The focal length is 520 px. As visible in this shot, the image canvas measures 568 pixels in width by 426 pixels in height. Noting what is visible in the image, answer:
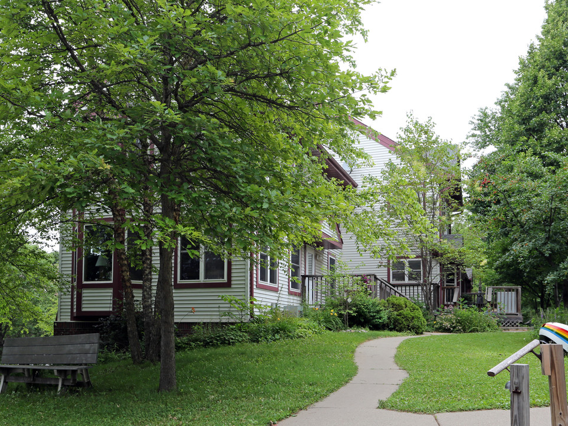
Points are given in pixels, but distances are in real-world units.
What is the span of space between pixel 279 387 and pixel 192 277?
337 inches

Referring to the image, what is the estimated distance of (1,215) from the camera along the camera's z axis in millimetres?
7759

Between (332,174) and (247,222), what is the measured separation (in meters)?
16.0

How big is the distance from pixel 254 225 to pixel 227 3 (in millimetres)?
3120

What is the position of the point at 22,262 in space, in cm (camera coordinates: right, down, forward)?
(-577, 110, 1135)

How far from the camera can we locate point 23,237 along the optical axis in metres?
9.70

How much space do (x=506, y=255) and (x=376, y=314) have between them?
4739 millimetres

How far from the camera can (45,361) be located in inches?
371

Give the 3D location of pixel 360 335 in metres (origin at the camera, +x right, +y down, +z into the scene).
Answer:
(2.31, 3.72, 15.87)

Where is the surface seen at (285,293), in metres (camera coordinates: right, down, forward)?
(0.05, 2.89, 18.63)

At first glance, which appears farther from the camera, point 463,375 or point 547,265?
point 547,265

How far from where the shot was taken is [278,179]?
323 inches

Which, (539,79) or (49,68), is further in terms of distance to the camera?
(539,79)

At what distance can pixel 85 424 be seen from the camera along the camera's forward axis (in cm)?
679

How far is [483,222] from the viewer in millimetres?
19354

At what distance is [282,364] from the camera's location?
10.3 metres

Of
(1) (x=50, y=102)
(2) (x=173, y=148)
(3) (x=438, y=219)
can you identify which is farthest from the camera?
(3) (x=438, y=219)

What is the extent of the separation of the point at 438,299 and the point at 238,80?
69.9ft

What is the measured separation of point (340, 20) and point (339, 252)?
16458 mm

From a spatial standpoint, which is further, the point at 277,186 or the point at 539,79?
the point at 539,79

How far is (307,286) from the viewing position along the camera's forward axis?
20.3m

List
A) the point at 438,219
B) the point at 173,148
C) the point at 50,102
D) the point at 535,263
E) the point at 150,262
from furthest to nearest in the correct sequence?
the point at 438,219 → the point at 535,263 → the point at 150,262 → the point at 173,148 → the point at 50,102

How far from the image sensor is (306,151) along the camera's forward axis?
30.2ft
